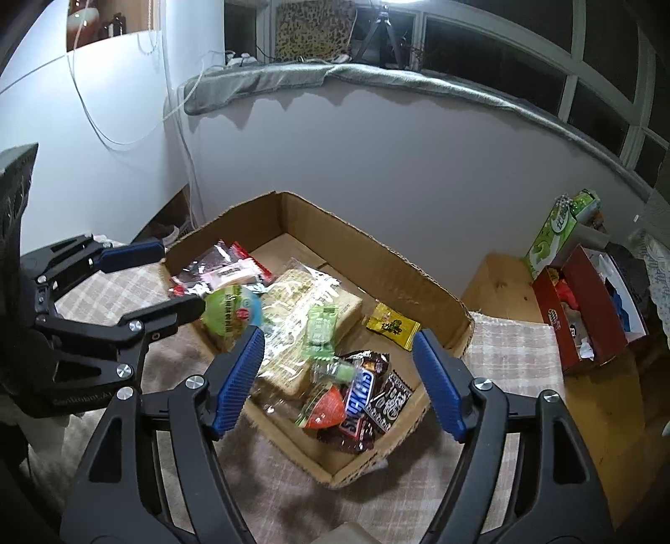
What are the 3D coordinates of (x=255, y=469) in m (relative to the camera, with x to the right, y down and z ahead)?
(-0.063, 0.161, 0.148)

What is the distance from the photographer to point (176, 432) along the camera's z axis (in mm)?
49

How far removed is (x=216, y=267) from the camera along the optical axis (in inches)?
8.58

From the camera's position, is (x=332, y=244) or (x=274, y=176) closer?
(x=332, y=244)

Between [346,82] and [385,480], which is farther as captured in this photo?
[346,82]

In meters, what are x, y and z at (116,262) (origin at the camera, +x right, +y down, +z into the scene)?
(-0.155, -0.002, 0.134)

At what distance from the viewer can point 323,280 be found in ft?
0.730

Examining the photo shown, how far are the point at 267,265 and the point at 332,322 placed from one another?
131 mm

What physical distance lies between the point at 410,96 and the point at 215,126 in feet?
1.617

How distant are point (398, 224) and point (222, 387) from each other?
2.176 feet

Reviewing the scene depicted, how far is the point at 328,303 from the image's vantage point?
0.700ft

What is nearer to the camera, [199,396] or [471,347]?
[199,396]

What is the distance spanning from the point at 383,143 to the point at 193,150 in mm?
538

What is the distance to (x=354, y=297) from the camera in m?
0.221

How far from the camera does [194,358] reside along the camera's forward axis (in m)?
0.210

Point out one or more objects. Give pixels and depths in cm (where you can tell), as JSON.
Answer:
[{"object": "green carton", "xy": [552, 238], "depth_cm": 53.2}, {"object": "large clear cracker pack", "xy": [305, 309]}, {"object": "green round pack", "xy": [232, 314], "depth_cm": 18.0}, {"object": "yellow sachet", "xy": [391, 326], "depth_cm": 22.4}, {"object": "red open box", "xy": [586, 309]}, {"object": "shallow cardboard box", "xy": [401, 268], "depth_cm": 22.4}]

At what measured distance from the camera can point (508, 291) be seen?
0.595 m

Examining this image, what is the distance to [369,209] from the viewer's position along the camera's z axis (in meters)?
0.668
